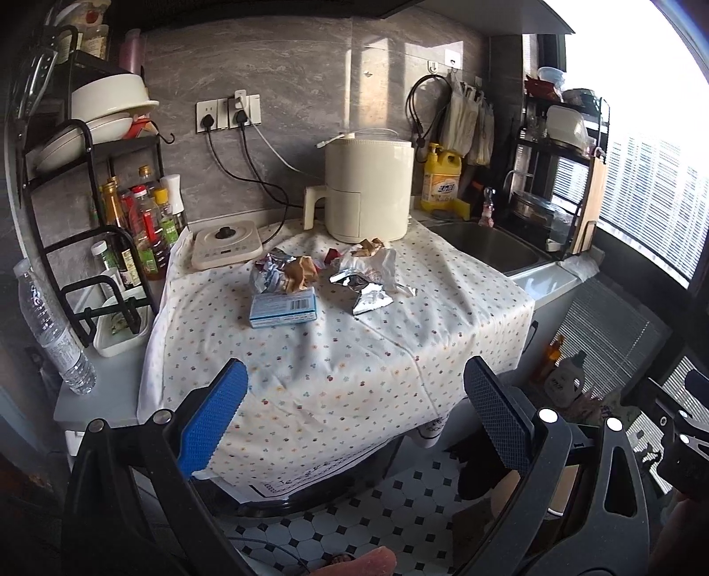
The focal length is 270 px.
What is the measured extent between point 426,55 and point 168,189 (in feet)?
2.937

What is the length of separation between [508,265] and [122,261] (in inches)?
42.24

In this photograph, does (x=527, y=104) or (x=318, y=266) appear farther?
(x=527, y=104)

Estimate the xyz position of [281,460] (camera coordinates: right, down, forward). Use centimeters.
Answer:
(-11.1, 27.2, 34.5)

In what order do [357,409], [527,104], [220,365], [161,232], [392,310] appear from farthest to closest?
[527,104]
[161,232]
[392,310]
[357,409]
[220,365]

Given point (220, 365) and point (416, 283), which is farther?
point (416, 283)

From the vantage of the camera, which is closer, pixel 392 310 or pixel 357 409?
pixel 357 409

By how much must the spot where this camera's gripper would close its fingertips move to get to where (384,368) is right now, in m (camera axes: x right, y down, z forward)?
(0.042, 0.080, 0.226)

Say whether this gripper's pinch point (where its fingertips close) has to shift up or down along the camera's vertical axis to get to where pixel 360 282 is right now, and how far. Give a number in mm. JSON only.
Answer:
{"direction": "up", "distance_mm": 37}

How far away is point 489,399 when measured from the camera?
8.6cm

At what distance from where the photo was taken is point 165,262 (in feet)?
1.711

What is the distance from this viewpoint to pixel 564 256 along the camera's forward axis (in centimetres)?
63.0

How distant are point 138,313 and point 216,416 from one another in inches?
15.91

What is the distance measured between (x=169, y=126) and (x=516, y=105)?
1114 millimetres

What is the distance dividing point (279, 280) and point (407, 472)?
103.5 cm

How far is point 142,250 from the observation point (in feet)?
1.537

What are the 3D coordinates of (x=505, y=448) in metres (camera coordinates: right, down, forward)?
(0.052, 0.056, 0.070)

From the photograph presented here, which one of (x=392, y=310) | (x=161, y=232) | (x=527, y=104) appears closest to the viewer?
(x=392, y=310)

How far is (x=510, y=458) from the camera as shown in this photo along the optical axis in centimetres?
6.5

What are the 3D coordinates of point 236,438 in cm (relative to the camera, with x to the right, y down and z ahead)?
(-15.7, 20.6, 29.7)

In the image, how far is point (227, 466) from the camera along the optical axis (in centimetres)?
30.8

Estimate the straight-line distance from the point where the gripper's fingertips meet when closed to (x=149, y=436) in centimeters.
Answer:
9.8

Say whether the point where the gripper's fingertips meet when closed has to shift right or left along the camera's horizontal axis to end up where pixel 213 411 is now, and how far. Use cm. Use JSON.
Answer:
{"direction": "left", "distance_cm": 5.0}

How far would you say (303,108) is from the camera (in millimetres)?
638

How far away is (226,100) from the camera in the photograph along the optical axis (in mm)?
533

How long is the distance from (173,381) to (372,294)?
33.5cm

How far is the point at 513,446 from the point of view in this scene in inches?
2.57
